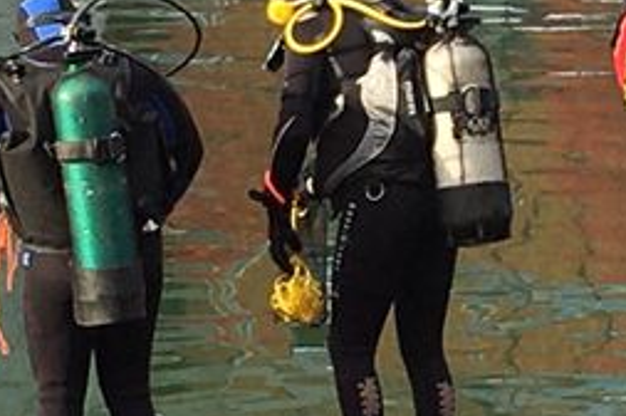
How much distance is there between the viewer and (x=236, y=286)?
618 inches

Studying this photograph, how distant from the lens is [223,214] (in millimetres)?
17237

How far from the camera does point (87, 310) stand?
9.39 meters

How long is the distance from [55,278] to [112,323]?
24 centimetres

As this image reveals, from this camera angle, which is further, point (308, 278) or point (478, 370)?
point (478, 370)

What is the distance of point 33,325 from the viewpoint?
9649 millimetres

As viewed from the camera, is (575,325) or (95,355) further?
(575,325)

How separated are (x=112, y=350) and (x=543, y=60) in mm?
11826

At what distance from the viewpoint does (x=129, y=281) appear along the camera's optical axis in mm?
9404

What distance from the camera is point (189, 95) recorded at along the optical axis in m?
20.2

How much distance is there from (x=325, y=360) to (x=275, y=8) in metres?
4.55

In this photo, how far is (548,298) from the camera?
601 inches

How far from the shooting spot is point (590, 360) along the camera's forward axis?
556 inches

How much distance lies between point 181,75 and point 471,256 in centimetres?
511

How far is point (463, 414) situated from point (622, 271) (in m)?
2.70

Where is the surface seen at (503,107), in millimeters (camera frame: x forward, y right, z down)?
(19661, 1157, -609)

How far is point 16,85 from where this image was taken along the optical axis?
9.52m

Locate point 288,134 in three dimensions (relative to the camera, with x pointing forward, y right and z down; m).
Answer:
(9.82, -0.07, -0.22)

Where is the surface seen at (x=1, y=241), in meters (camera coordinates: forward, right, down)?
(10.29, -0.98, 0.10)

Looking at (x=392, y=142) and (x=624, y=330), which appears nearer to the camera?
(x=392, y=142)

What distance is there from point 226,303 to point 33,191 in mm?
5833
